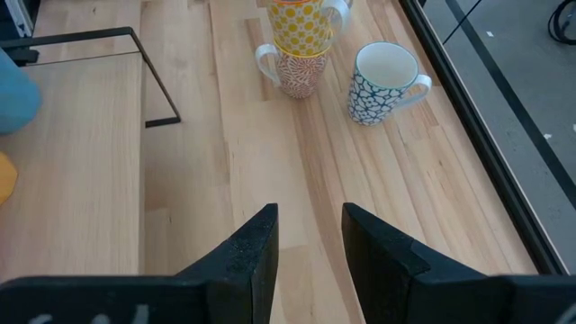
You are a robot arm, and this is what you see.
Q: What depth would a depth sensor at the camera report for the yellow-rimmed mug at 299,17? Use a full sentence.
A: The camera's distance to the yellow-rimmed mug at 299,17 comes out to 34.8 centimetres.
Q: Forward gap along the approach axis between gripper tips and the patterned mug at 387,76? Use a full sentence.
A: Depth-wise, along the approach, the patterned mug at 387,76 lies in front of the fingers by 34.0 centimetres.
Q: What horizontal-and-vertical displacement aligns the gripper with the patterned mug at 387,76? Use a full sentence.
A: The gripper is lined up with the patterned mug at 387,76 once it moves 13.2 centimetres to the right and 2.8 centimetres up.
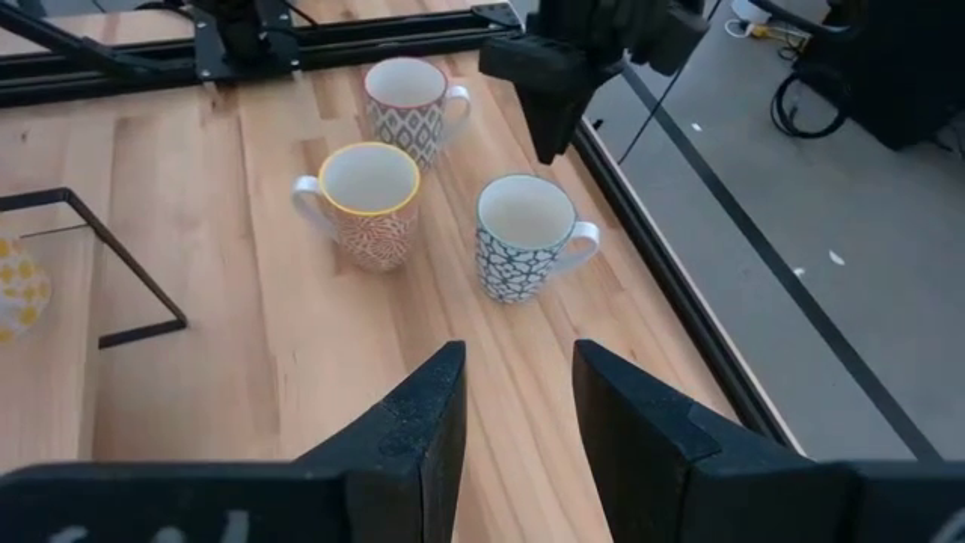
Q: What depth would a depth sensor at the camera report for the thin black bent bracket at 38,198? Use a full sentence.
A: The camera's distance to the thin black bent bracket at 38,198 comes out to 29.1 centimetres.
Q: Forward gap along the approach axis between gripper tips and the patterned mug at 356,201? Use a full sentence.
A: Depth-wise, along the approach, the patterned mug at 356,201 lies in front of the fingers by 34.5 centimetres.
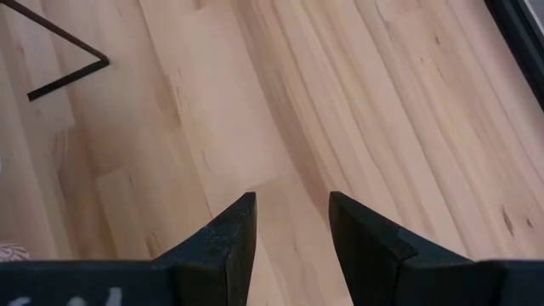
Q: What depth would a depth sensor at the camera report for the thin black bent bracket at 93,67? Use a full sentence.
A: The camera's distance to the thin black bent bracket at 93,67 comes out to 37.7 centimetres.
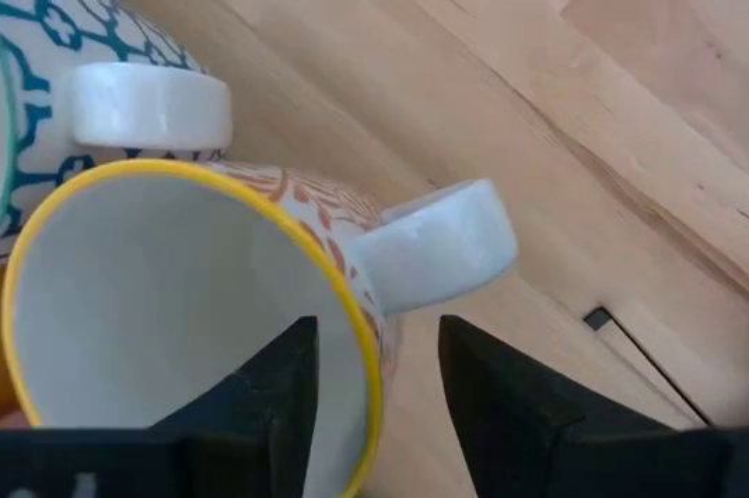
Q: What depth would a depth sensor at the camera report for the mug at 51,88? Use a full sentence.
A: The camera's distance to the mug at 51,88 comes out to 9.4 centimetres.
